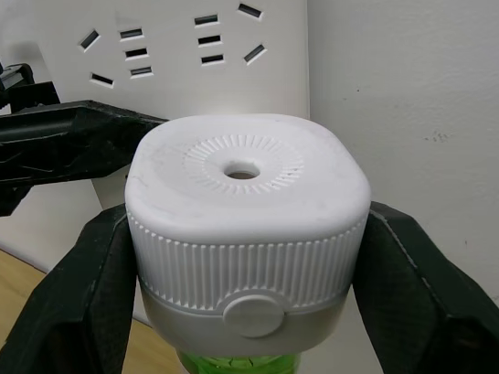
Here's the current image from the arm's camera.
Operator: How wide is the white cap, so I know how far to open the claw? Reply in plain English.
Robot: The white cap: about 50 mm.
Operator: So how far away from us is the white cap in this picture? Reply in plain English.
Robot: Roughly 71 mm from the viewpoint.
Operator: Based on this photo, what's the distance between the green liquid bottle located at (257, 373) and the white cap located at (247, 261)? Reply in plain English.
Robot: Around 46 mm.
